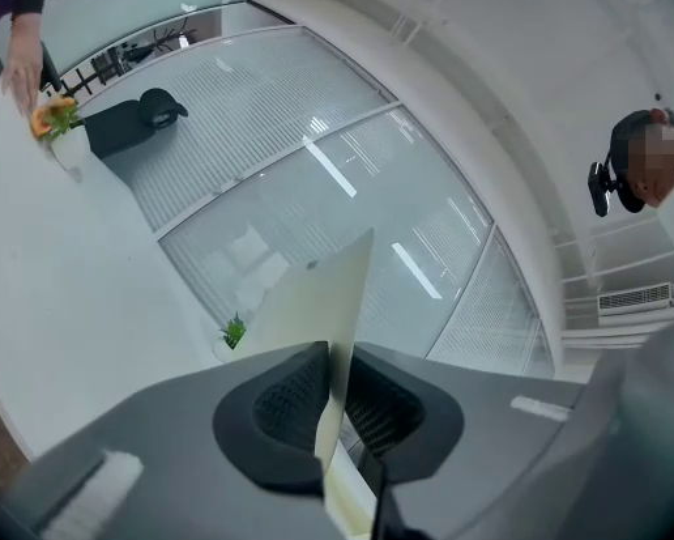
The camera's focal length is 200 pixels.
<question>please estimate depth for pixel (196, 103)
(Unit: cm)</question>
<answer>about 59.4 cm</answer>
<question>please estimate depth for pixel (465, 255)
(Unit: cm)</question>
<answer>about 103.0 cm</answer>
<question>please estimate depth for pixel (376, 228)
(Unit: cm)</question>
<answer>about 83.3 cm</answer>
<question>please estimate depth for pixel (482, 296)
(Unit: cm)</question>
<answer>about 104.6 cm</answer>
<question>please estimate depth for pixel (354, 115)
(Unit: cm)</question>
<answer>about 88.1 cm</answer>
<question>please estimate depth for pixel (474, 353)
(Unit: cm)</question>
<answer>about 96.5 cm</answer>
